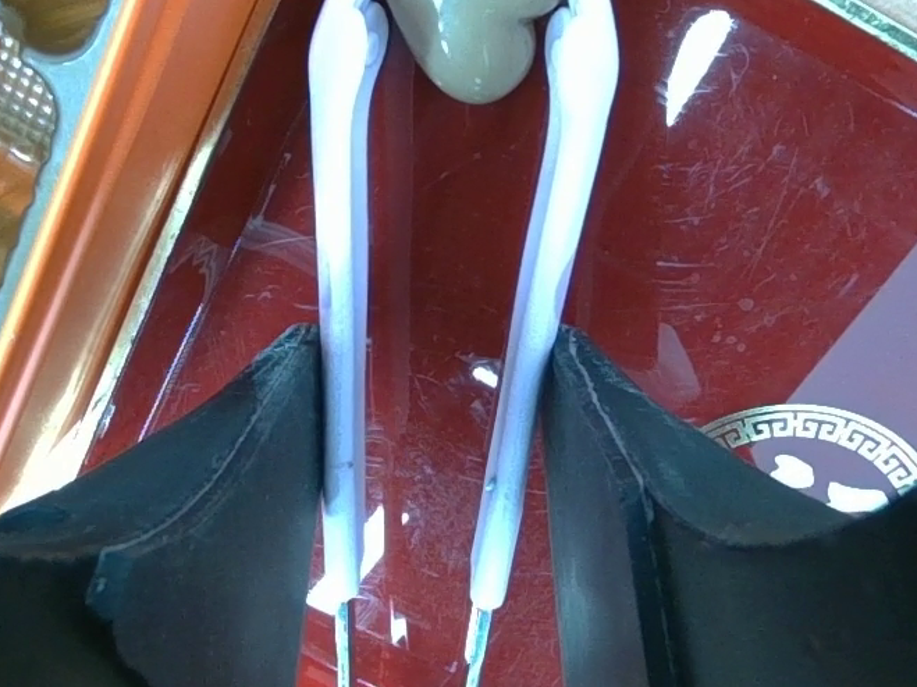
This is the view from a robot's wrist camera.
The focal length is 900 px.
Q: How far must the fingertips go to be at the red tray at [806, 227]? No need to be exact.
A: 6cm
